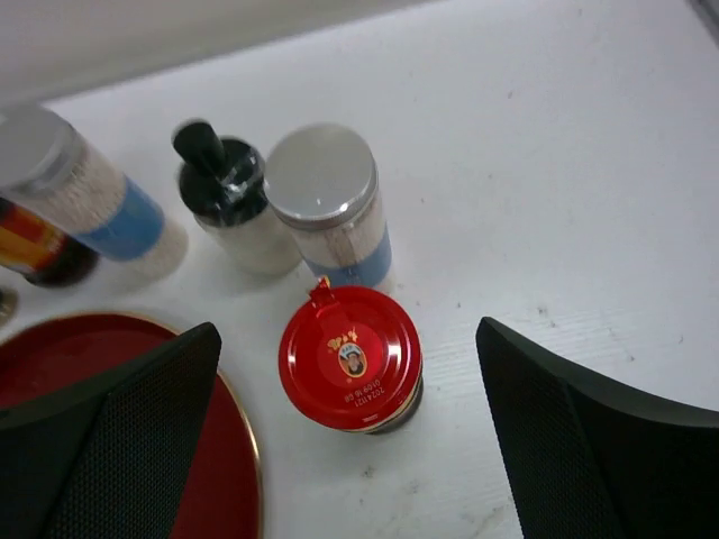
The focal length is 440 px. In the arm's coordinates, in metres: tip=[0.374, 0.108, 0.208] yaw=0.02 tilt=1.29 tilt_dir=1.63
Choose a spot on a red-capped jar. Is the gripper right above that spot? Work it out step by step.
Red-capped jar: at (351, 353)
Going straight down, the gripper lands at: (369, 363)
Error right in the image ≈ -0.009 m
Error up in the image ≈ 0.005 m
Image right, in the arm's axes = (cos(yaw), sin(yaw)) = (cos(0.02), sin(0.02)) = (1.000, 0.020)
Image up, in the arm's axes = (-sin(yaw), cos(yaw)) = (-0.020, 1.000)
Move = error right * image right + error up * image up = -0.009 * (1.000, 0.020) + 0.005 * (-0.020, 1.000) = (-0.009, 0.005) m
New position = tip + move = (0.374, 0.108) + (-0.009, 0.005) = (0.365, 0.113) m
Distance to move = sqrt((-0.009)^2 + 0.005^2) = 0.010 m
Lined up (within 0.02 m)? 0.010 < 0.02, so yes
